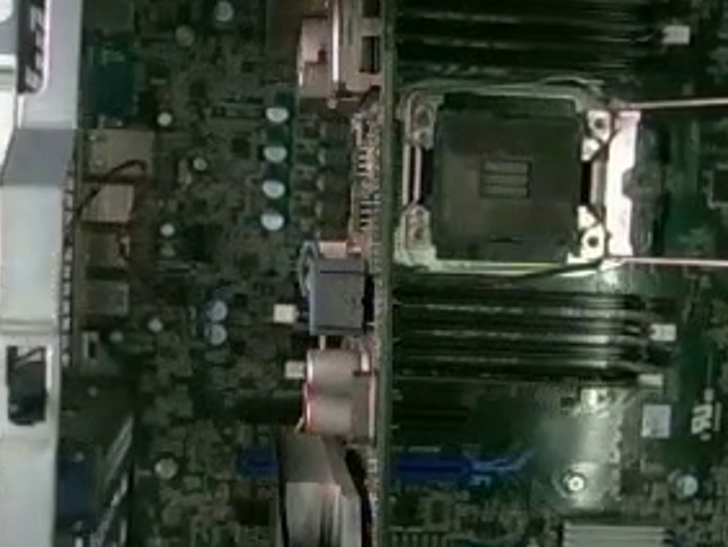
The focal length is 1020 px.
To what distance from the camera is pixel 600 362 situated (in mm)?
416

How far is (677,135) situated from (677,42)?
0.121 feet

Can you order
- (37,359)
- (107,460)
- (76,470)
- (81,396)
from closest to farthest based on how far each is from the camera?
(37,359) < (76,470) < (107,460) < (81,396)

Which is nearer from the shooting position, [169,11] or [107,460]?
[107,460]

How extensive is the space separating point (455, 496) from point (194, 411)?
0.362 ft

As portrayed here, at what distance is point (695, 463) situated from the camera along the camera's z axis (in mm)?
424

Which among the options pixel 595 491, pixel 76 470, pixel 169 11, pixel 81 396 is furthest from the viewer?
pixel 595 491

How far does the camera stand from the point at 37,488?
24.6 centimetres

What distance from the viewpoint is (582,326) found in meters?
0.415

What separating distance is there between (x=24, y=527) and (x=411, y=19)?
0.816ft

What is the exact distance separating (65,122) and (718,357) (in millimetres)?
284

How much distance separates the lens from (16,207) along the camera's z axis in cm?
24.3

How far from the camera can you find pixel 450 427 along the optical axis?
40.9cm

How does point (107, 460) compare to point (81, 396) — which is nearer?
point (107, 460)

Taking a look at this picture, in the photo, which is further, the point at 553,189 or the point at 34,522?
the point at 553,189

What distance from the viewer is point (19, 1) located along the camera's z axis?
0.258 m

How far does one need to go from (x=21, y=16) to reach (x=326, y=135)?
157 mm

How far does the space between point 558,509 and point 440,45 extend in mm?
192

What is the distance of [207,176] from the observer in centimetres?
39.7

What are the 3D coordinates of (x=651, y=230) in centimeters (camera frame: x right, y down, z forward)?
(11.4, -1.7, 41.7)

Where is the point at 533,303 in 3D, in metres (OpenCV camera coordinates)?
(0.067, 0.012, 0.413)

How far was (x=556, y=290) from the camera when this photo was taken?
1.357ft

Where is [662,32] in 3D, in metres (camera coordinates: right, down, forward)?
(0.113, -0.092, 0.403)
